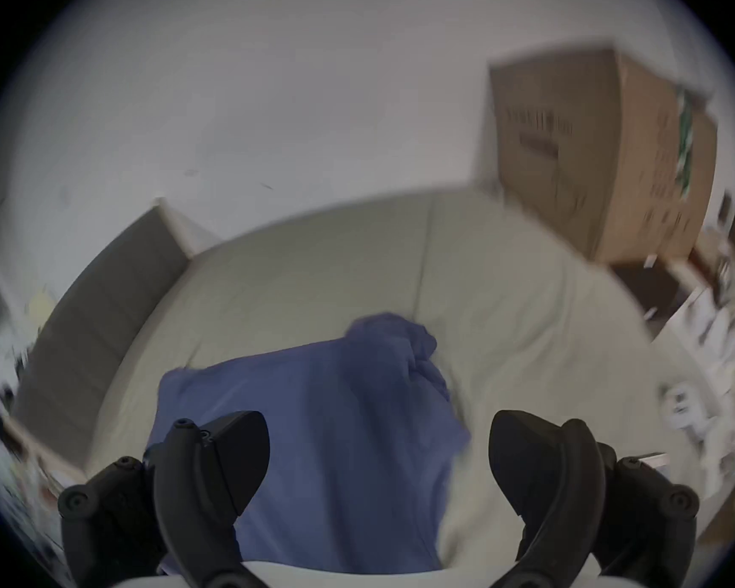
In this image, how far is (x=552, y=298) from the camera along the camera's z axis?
0.341m

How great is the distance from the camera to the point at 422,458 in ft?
0.707

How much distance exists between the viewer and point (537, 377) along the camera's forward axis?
0.254 metres

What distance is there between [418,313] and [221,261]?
0.809 metres

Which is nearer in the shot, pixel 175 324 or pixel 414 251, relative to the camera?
pixel 414 251

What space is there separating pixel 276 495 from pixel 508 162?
41.09 inches

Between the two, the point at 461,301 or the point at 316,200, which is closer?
the point at 461,301

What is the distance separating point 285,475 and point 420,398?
0.649 ft

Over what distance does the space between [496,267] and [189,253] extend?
135.7 cm

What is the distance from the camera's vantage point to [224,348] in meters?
0.450

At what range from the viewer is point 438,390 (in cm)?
26.5

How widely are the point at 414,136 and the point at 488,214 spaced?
404 mm

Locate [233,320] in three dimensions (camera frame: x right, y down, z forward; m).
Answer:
(-0.318, 0.060, 0.516)

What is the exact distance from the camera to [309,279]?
21.72 inches

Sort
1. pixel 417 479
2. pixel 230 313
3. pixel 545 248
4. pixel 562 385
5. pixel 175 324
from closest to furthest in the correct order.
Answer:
1. pixel 417 479
2. pixel 562 385
3. pixel 545 248
4. pixel 230 313
5. pixel 175 324

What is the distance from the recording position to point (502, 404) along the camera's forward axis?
246 mm

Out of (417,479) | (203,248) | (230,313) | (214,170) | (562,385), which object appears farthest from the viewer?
(203,248)

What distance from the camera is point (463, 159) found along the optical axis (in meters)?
0.780

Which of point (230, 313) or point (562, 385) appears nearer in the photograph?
point (562, 385)

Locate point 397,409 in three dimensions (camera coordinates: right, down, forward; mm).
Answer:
(34, 134, 258)

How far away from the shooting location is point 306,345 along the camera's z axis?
1.304 ft

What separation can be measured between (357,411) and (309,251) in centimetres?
49.2

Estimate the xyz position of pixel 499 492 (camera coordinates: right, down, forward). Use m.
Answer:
(0.139, 0.210, 0.172)
